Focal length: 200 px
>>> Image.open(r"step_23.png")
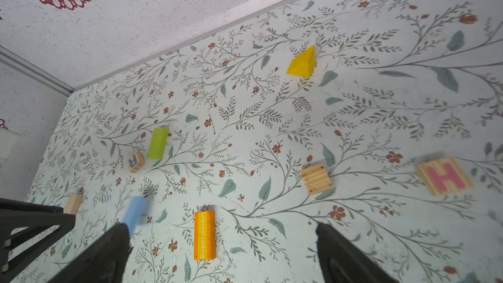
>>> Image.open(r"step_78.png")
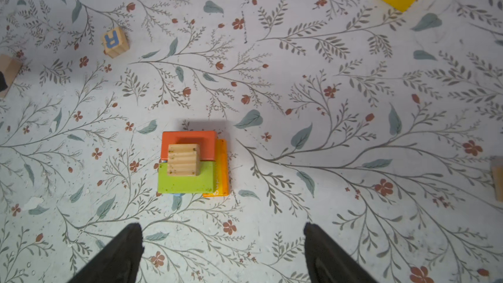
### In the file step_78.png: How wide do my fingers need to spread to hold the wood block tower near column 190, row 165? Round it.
Best guess: 0.03 m.

